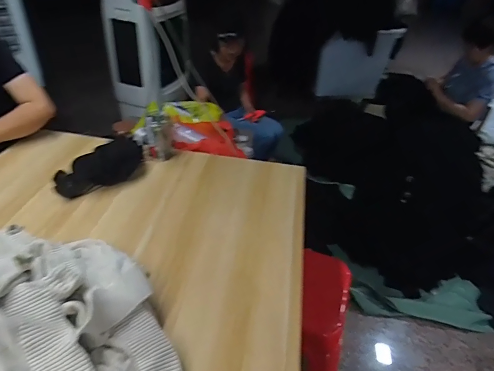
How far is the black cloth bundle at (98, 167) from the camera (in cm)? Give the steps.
Endpoints: (57, 192), (141, 147)
Physical size ≈ 29.0 cm
Size in the image = √((141 - 57)² + (192 - 147)²) = 95 px
Focal length ≈ 350 px
Distance from the camera = focal length × physical size / size in the image = 350 × 29.0 / 95 = 106.8 cm
